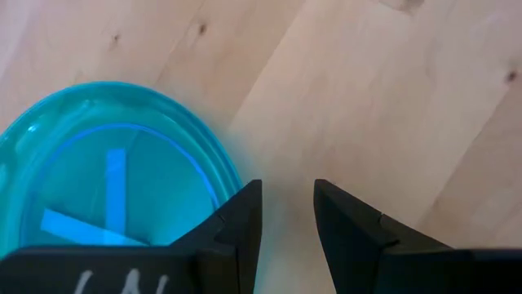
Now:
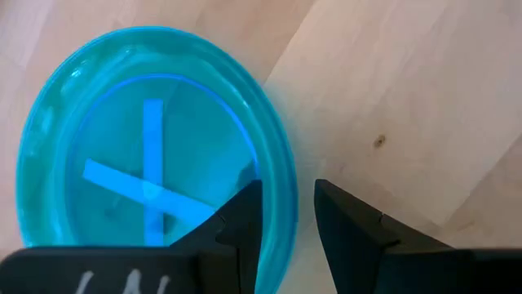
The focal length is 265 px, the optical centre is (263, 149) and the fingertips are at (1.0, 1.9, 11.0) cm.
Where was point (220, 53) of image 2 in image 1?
[179, 108]
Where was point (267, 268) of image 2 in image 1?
out of view
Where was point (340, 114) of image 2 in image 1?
[295, 162]
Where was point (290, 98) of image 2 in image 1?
[249, 148]
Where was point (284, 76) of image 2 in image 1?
[242, 128]
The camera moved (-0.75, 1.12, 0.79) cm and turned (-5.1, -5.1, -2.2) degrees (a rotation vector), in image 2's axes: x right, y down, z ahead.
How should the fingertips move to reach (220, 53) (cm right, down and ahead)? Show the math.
Match in image 1: (179, 108)
Lens distortion: small
With the camera's turn undone = (179, 108) rotated by (5.1, 5.1, 2.2) degrees = (205, 82)
Parallax in y = 82 − 53 = 29 px
Pixels from centre = 82 − 149 = -67 px
Depth = (focal length × move down − pixels from centre × move ahead) / parallax = (265 × 1.12 − (-67) × 0.79) / 29 = (296.8 − (-52.93)) / 29 = 349.73 / 29 = 12.1 cm
Right of the camera = (x − centre x) × depth / focal length = (220 − 263) × 12.1 / 265 = -2.0 cm
Down from the camera = (y − centre y) × depth / focal length = (53 − 149) × 12.1 / 265 = -4.4 cm
Offset = (right, down, depth) − fingertips = (-2.0, -4.4, 12.1) − (1.0, 1.9, 11.0) = (-3.0, -6.3, 1.1) cm
Between the fingers? no
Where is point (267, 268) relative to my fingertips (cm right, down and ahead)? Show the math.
Match in image 1: out of view, so can't triangulate
Estimated depth ≈ 12.3 cm
Right of the camera = (x − centre x) × depth / focal length = (267 − 263) × 12.3 / 265 = 0.2 cm
Down from the camera = (y − centre y) × depth / focal length = (268 − 149) × 12.3 / 265 = 5.5 cm
Offset = (right, down, depth) − fingertips = (0.2, 5.5, 12.3) − (1.0, 1.9, 11.0) = (-0.8, 3.6, 1.3) cm
Between the fingers? no
